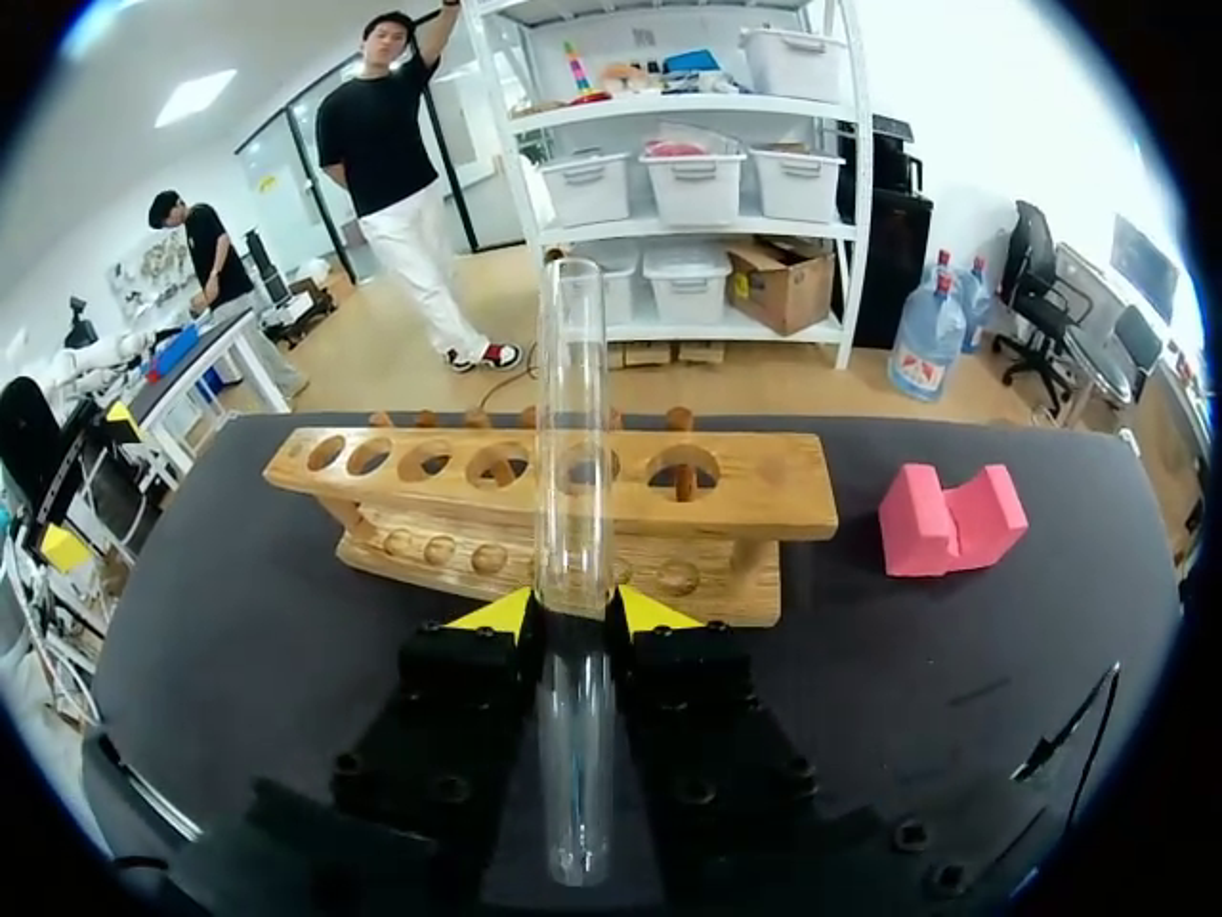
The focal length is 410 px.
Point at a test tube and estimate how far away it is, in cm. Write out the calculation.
Position in the image: (575, 572)
Edges: (535, 572), (611, 572)
Span in the image = 611 - 535 = 76 px
True span ≈ 1.9 cm
Depth = focal length × true span / span in the image = 410 × 1.9 / 76 = 10.2 cm
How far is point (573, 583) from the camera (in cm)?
9.7
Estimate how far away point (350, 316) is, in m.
2.842
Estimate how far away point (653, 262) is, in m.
1.329
